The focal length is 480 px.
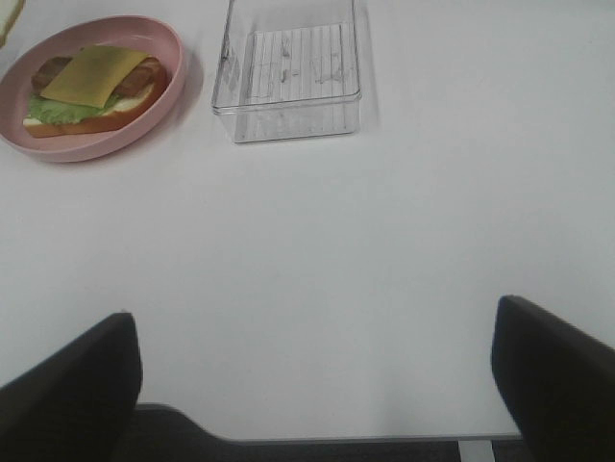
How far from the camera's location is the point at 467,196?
1.263ft

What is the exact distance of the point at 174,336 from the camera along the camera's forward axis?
352mm

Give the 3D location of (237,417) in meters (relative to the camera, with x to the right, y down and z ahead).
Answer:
(-0.045, 0.132, 0.314)

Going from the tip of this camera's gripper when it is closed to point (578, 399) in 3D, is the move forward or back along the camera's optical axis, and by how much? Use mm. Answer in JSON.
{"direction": "back", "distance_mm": 33}

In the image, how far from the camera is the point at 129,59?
491mm

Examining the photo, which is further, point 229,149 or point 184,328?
point 229,149

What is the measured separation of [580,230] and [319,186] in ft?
0.660

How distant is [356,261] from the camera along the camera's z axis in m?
0.366

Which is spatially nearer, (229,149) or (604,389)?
(604,389)

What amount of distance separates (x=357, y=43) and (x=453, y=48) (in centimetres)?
9.7

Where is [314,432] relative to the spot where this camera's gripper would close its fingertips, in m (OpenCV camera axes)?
(0.004, 0.105, 0.182)

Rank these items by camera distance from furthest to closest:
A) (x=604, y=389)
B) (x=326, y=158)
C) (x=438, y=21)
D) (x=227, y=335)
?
1. (x=438, y=21)
2. (x=326, y=158)
3. (x=227, y=335)
4. (x=604, y=389)

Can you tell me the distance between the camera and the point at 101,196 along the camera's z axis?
0.438m

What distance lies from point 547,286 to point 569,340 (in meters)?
0.268

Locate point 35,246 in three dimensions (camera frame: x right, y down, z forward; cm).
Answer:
(-23.3, 2.8, 41.5)

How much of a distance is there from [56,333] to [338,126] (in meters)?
0.285

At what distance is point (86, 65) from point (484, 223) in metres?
0.414

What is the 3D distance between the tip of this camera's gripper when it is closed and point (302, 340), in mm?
224

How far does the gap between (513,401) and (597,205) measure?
0.310 m

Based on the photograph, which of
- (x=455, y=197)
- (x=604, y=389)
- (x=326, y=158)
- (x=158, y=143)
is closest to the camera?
(x=604, y=389)

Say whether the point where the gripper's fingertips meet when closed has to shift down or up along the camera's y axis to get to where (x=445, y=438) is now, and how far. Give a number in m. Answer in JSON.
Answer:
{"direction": "down", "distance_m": 0.103}

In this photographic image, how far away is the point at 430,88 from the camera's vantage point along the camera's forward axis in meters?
0.461

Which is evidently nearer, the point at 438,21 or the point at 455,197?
the point at 455,197

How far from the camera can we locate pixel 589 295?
0.327 meters

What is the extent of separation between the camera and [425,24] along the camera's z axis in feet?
1.693

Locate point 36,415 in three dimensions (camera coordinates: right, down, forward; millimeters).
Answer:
(-44, 32, 78)

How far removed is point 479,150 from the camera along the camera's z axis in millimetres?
410
